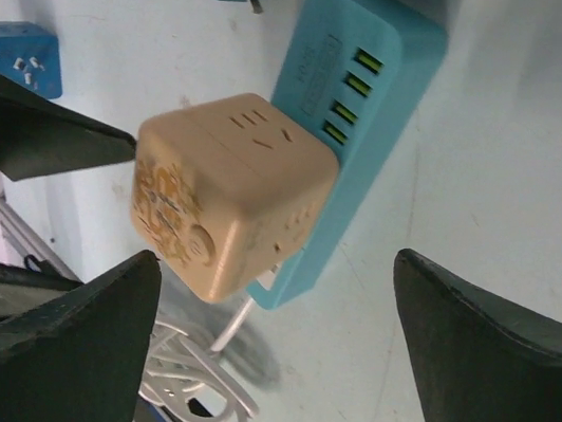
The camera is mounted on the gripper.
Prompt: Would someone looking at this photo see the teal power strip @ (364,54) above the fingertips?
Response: Yep.

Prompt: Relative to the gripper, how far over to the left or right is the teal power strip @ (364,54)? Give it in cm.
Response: Approximately 3.2 cm to the right.

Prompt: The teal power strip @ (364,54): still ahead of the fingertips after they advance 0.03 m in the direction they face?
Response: yep

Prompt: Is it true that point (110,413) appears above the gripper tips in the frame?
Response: Nope.

